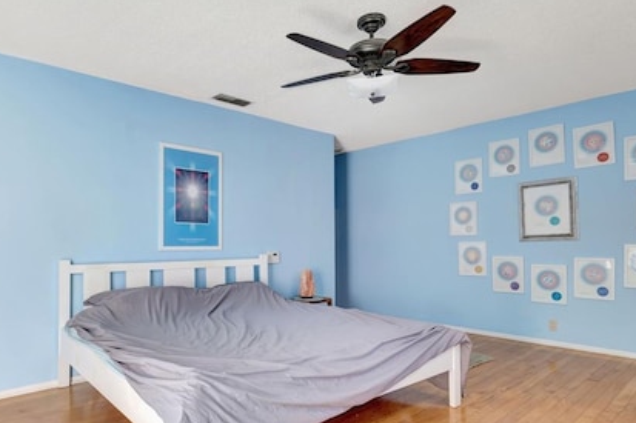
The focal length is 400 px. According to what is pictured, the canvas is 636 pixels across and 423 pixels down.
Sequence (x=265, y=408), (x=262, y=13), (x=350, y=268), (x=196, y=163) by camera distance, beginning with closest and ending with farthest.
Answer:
(x=265, y=408) → (x=262, y=13) → (x=196, y=163) → (x=350, y=268)

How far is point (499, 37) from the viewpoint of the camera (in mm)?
2960

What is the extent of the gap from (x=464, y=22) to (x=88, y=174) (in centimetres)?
290

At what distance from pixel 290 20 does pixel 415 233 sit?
11.5 ft

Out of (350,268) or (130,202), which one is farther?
(350,268)

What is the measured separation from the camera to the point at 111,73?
3.13 metres

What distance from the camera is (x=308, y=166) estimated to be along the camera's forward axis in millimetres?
4919

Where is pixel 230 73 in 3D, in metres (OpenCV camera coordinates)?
(-0.73, -1.11, 3.28)

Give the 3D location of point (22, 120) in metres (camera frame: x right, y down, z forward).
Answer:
(-2.17, -0.66, 2.77)

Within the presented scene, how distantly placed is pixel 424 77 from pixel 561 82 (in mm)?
1239

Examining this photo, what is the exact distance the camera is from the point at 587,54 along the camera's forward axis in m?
3.32

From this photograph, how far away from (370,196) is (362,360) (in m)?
3.82

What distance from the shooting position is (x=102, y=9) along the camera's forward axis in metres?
2.34

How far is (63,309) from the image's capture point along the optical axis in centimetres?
283

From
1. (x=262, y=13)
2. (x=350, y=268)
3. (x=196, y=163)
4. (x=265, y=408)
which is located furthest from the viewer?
(x=350, y=268)

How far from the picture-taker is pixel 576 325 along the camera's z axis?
4278 millimetres

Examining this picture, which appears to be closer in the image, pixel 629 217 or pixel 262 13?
pixel 262 13

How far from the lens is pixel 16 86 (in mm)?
2767

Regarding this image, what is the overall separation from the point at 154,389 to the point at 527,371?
313 centimetres

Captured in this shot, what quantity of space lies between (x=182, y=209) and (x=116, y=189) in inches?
24.3

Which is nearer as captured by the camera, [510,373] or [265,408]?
[265,408]

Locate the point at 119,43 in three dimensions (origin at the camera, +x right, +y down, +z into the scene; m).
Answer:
(-1.38, -1.15, 2.71)

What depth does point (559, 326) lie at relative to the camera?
4365 millimetres
